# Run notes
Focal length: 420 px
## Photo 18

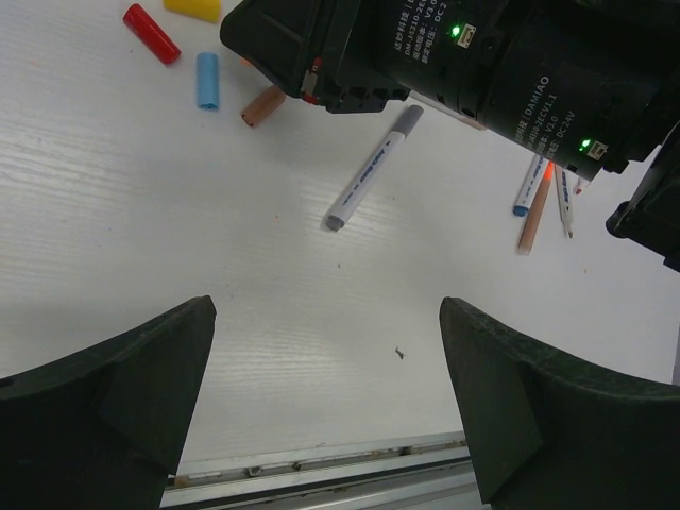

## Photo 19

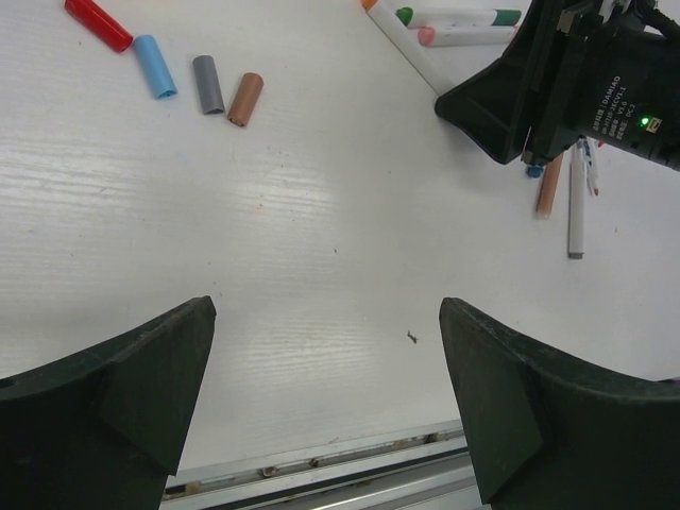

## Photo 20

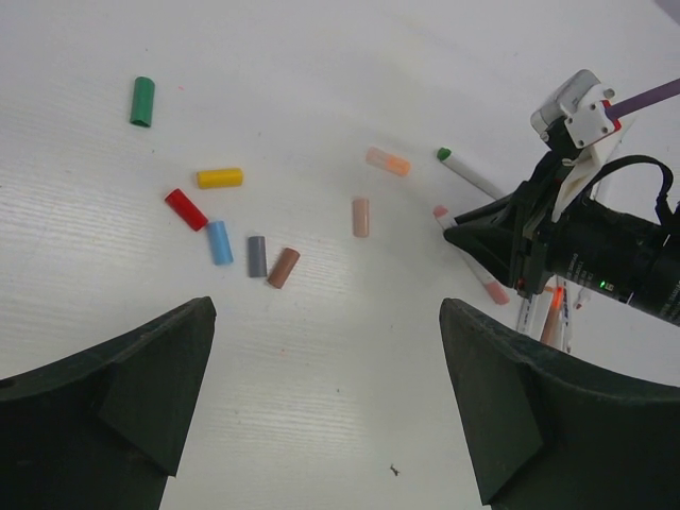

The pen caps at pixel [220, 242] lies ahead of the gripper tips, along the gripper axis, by 11.2 centimetres.
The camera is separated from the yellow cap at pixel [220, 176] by 29.2 centimetres.
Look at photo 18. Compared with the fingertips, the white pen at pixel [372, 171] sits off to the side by 2.8 centimetres to the right.
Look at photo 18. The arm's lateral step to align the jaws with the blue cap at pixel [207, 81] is 7.3 centimetres to the left.
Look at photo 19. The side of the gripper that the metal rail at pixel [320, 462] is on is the left.
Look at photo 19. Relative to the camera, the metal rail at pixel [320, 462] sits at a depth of 29.8 centimetres.
